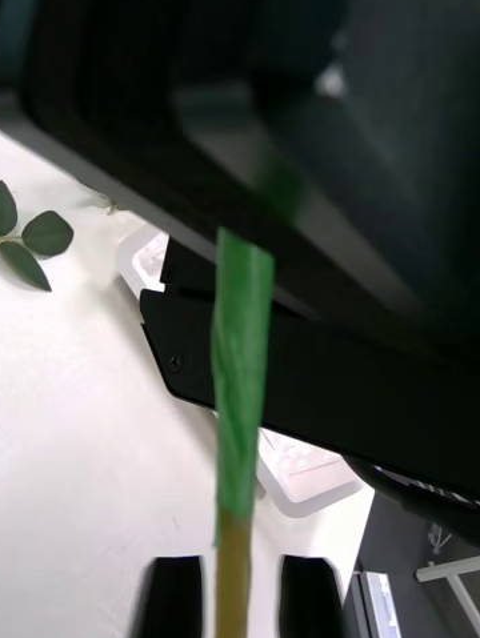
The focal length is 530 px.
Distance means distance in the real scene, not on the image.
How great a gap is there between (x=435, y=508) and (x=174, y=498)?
37.9 cm

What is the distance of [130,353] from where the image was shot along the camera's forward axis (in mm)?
540

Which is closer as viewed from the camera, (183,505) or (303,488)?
(183,505)

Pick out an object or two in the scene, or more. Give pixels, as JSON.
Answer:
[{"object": "stem", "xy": [236, 553]}]

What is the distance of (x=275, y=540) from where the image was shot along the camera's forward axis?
1.945 feet

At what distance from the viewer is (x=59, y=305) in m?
0.493

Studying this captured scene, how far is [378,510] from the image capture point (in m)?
2.506

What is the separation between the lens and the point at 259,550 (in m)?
0.563

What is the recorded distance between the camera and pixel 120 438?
0.482m

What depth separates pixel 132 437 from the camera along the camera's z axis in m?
0.493

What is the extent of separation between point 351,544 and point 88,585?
1.412ft

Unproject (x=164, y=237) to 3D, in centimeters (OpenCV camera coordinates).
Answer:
(-8.1, -8.8, 56.6)

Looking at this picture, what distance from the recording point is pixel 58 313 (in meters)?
0.487

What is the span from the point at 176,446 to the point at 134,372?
0.088 meters

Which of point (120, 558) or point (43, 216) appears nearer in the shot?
point (120, 558)

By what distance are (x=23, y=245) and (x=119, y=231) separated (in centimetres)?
15.0

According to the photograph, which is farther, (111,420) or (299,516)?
(299,516)

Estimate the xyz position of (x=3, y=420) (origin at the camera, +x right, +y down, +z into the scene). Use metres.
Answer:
(-0.180, 0.077, 0.398)
